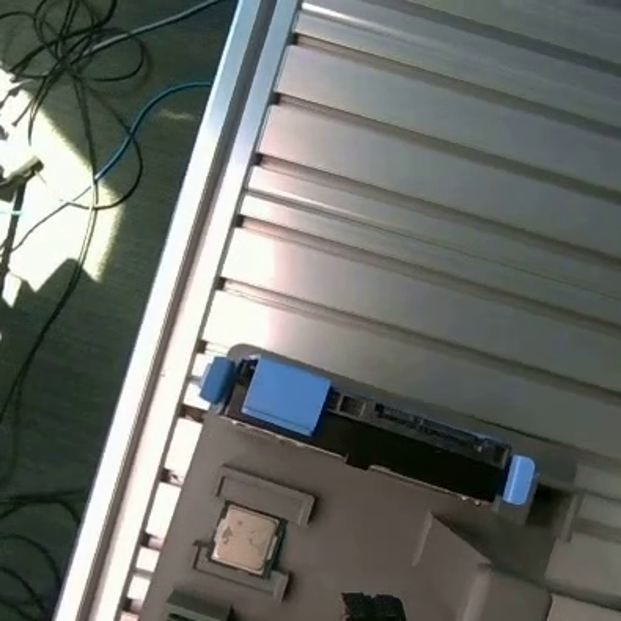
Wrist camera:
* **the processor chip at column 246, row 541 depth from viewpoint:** 14 in
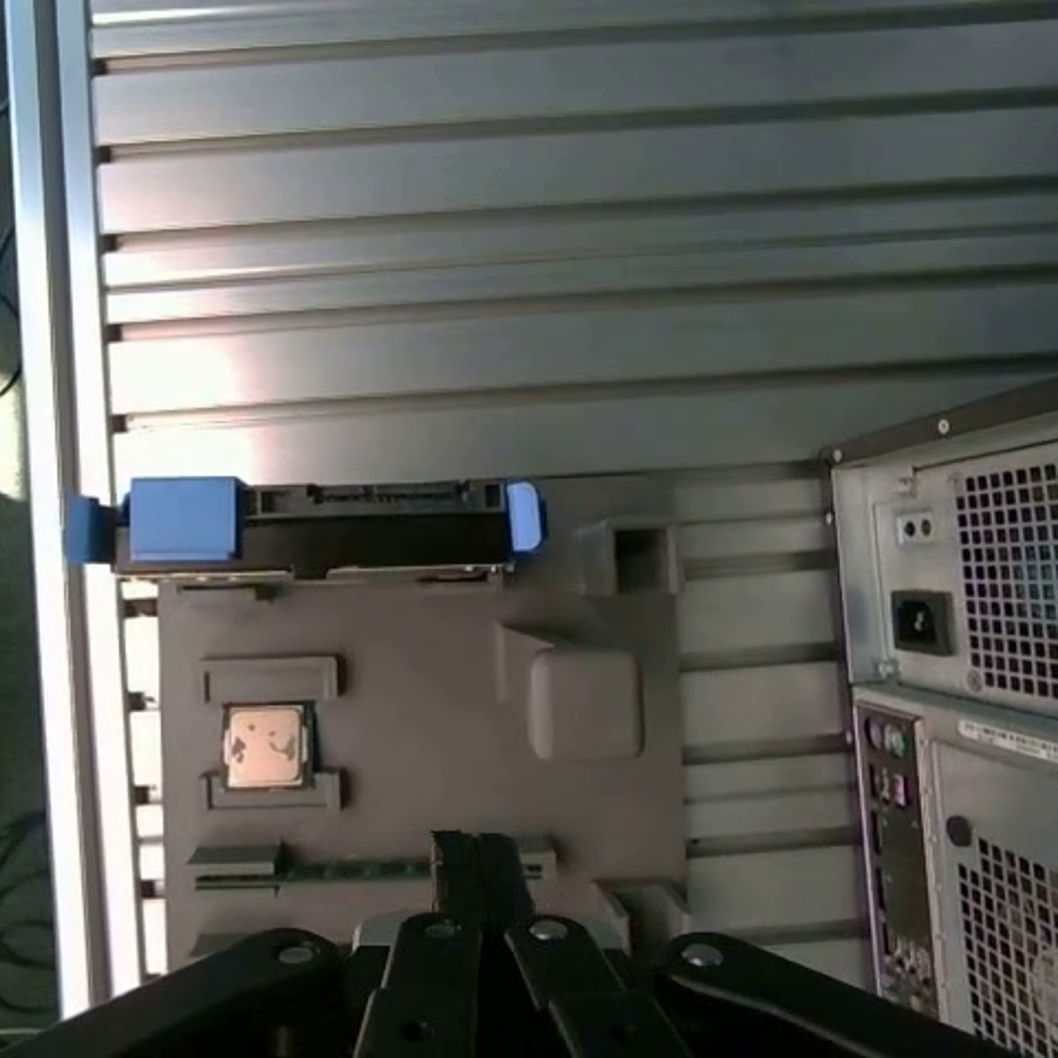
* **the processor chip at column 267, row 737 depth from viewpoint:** 14 in
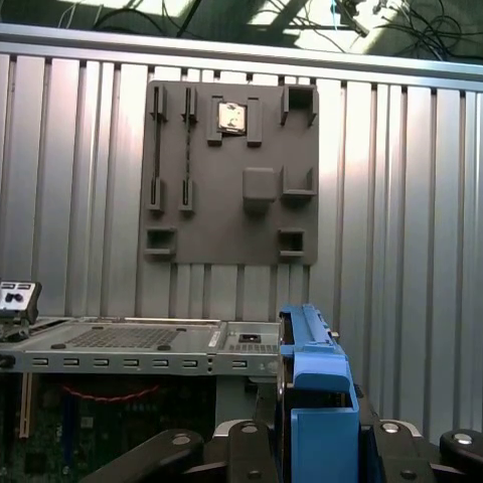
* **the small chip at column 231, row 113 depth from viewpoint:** 19 in
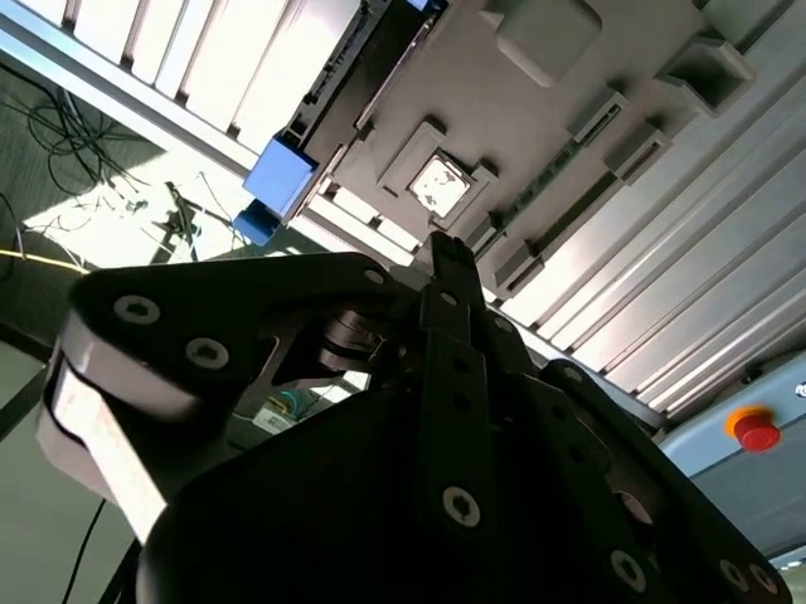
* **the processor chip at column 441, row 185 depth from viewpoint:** 14 in
